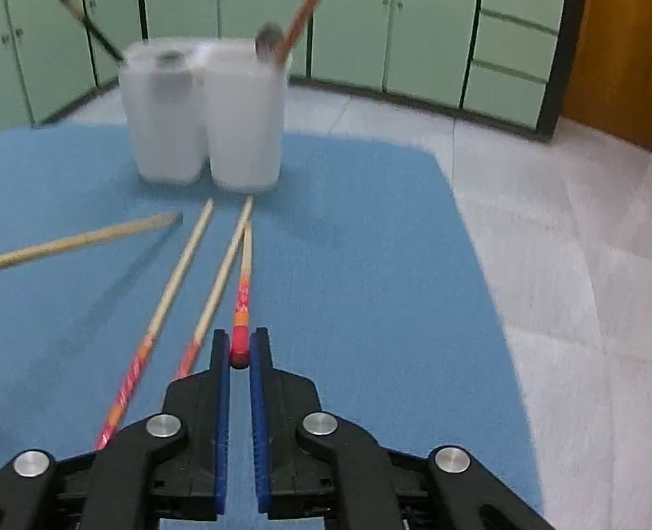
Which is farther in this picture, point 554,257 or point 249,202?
point 554,257

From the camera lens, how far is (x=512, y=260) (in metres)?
1.17

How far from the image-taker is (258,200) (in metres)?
0.38

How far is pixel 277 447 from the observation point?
0.07 meters

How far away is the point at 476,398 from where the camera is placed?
0.26m

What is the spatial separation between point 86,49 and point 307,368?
6.458ft

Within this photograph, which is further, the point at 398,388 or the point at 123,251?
the point at 123,251

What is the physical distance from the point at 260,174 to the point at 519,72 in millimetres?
1712

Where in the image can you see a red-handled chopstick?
[244, 273]

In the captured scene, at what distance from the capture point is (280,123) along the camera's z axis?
355mm

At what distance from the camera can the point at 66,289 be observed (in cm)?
27.6

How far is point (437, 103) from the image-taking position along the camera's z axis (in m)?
1.83

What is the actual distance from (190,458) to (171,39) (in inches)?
92.67

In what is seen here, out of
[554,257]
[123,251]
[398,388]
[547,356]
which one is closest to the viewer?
[398,388]

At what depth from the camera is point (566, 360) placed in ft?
3.03

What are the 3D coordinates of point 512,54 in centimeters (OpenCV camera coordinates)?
(85.1, -86.6, 156.7)

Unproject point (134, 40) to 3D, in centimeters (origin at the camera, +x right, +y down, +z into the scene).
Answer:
(-97.5, -119.5, 188.0)
